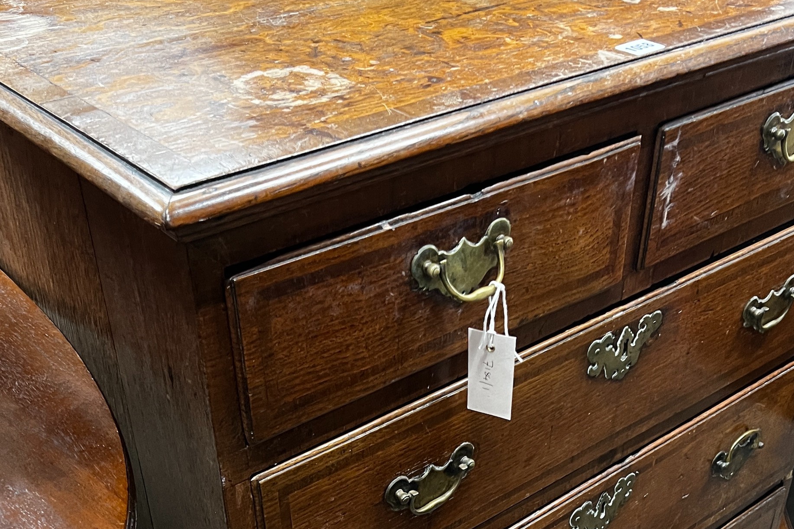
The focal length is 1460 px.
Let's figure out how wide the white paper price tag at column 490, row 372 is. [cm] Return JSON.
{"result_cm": 3.1}

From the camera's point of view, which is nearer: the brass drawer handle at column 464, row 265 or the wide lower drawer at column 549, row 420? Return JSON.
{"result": "brass drawer handle"}

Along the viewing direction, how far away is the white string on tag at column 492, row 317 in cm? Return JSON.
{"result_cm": 95.7}

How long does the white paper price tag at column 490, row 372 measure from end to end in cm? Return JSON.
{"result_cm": 5.9}

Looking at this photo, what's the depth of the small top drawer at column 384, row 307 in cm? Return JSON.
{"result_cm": 91.3}

